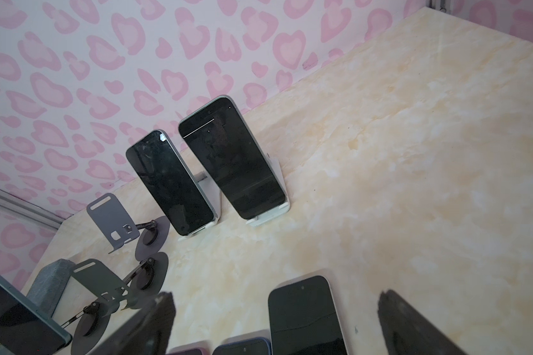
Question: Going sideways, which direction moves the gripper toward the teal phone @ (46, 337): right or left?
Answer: Left.

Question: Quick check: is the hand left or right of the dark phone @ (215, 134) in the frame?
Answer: Right.

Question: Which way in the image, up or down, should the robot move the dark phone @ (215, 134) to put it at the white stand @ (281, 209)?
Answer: Down.

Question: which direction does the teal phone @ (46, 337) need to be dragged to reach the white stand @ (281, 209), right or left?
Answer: Right.

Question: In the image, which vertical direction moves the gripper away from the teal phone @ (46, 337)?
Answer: Up.

